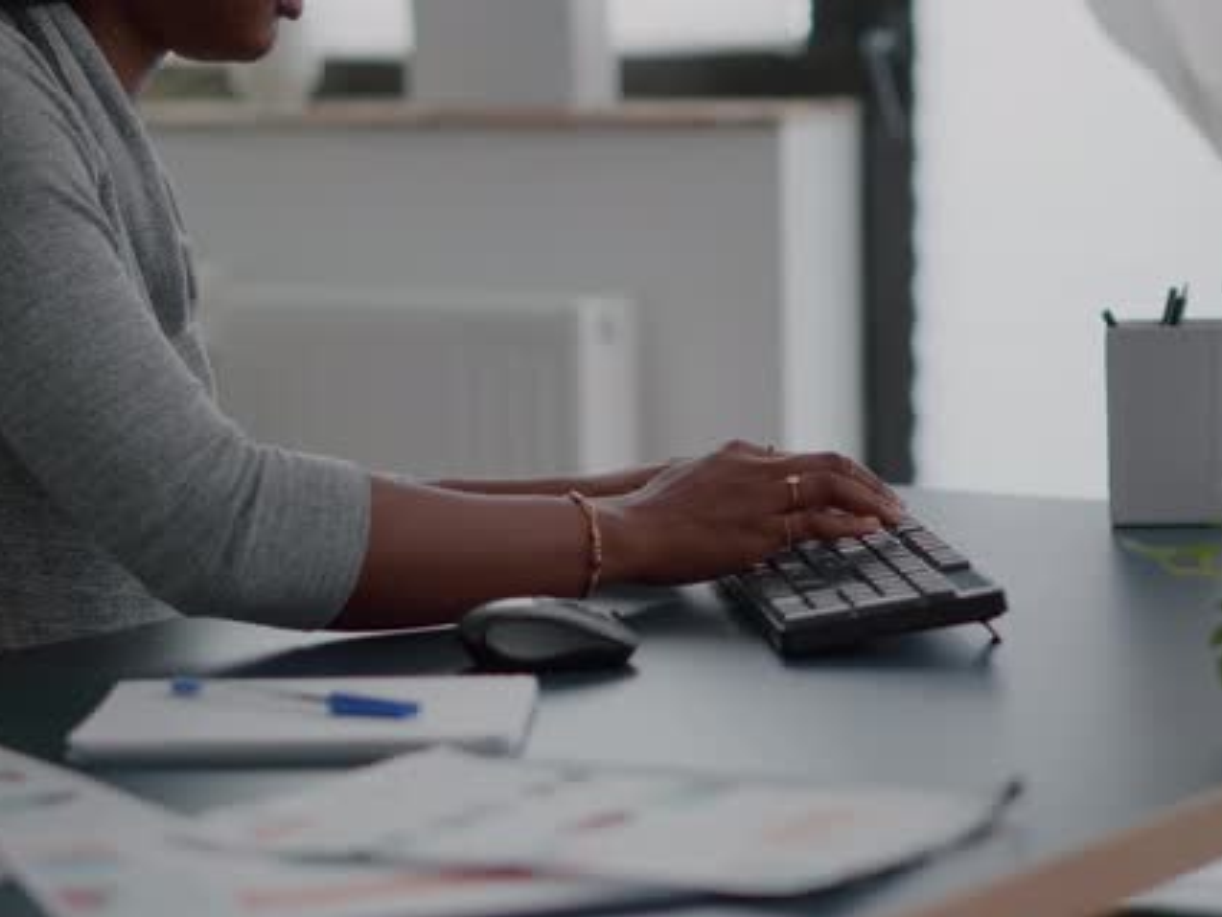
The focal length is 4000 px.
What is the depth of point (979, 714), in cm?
192.8
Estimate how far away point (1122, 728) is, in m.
1.905
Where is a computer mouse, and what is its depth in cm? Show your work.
Position in the image: (544, 636)
Opposite edges: (458, 628), (636, 642)
Apparent span = sqrt((636 - 458)^2 + (642 - 628)^2) = 179 px
Actual span ≈ 9.1 cm
Distance = focal length * actual span / apparent span = 4000 * 9.1 / 179 = 203.4 cm
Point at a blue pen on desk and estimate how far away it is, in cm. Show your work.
Position in the image: (320, 699)
Opposite edges: (171, 682), (418, 711)
Apparent span = sqrt((418 - 171)^2 + (711 - 682)^2) = 249 px
Actual span ≈ 11.9 cm
Distance = focal length * actual span / apparent span = 4000 * 11.9 / 249 = 191.2 cm
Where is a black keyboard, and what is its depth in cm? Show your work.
Position in the image: (861, 590)
Opposite edges: (728, 599), (996, 584)
Apparent span = sqrt((996 - 728)^2 + (599 - 584)^2) = 268 px
Actual span ≈ 14.2 cm
Distance = focal length * actual span / apparent span = 4000 * 14.2 / 268 = 211.9 cm
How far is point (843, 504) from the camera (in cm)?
227.4
